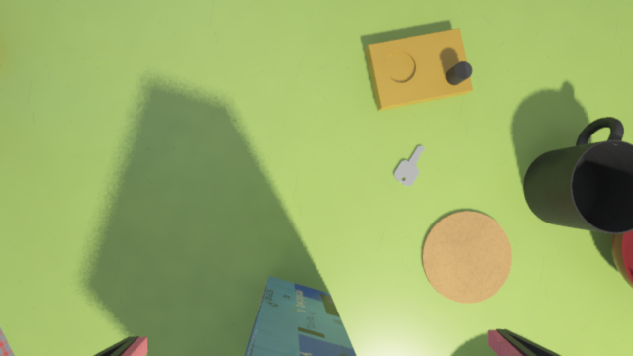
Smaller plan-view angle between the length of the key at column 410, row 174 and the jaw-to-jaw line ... 56 deg
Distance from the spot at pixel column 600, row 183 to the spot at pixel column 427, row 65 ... 21.3 cm
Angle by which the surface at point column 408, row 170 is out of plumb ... 90 deg
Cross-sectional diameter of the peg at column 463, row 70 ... 1.7 cm
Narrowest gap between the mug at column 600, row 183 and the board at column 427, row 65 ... 9.7 cm
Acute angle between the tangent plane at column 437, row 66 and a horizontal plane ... 0 deg
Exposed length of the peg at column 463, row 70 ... 2.1 cm
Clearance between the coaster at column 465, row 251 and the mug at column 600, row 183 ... 3.6 cm
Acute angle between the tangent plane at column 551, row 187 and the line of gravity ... 1 deg
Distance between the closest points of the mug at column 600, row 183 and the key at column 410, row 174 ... 10.7 cm
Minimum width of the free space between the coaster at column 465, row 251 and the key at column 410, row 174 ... 4.5 cm
